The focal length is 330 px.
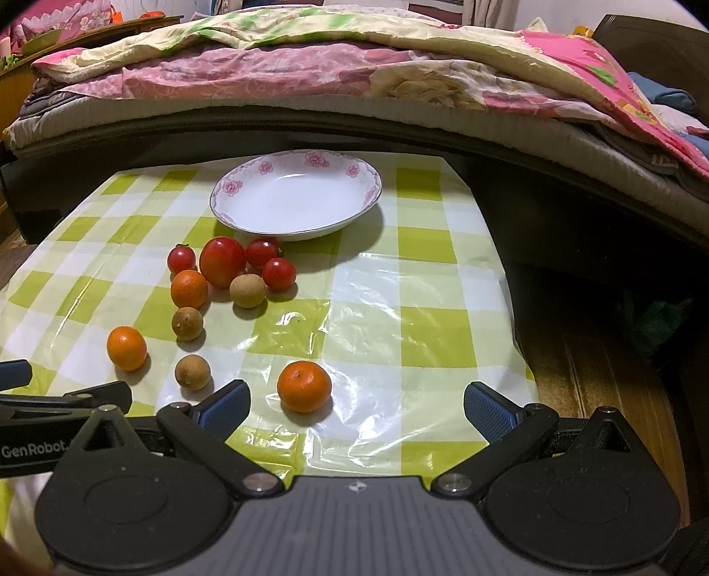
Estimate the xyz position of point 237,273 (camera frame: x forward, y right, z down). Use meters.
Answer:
(0.258, -0.097, -0.028)

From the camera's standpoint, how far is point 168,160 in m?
0.422

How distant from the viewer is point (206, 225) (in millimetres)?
326

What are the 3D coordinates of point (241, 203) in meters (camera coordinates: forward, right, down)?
(0.337, -0.127, -0.115)

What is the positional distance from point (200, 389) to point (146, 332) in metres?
0.079

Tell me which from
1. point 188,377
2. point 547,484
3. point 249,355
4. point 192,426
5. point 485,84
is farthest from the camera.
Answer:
point 485,84

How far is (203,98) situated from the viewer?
35.1 cm

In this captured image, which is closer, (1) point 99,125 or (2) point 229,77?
(2) point 229,77

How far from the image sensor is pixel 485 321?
25.3cm

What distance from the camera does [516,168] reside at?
37.8 cm

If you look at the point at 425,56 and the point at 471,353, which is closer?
the point at 471,353

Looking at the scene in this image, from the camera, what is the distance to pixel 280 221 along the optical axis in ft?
1.058

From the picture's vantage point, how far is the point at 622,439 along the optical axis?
6.1 centimetres

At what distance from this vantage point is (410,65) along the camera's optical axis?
0.296 meters

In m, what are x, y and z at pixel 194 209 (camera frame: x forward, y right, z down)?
(0.345, -0.190, -0.115)

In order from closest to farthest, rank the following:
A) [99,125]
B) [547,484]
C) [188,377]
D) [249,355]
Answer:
[547,484]
[188,377]
[249,355]
[99,125]

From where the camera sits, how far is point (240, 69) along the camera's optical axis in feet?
1.082

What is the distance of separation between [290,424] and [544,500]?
171 mm

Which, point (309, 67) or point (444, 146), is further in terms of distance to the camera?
point (444, 146)

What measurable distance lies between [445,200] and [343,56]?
22.5 cm

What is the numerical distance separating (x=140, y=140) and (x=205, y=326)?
1.294ft

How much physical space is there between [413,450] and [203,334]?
0.174 m

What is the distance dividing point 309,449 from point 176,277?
167 mm
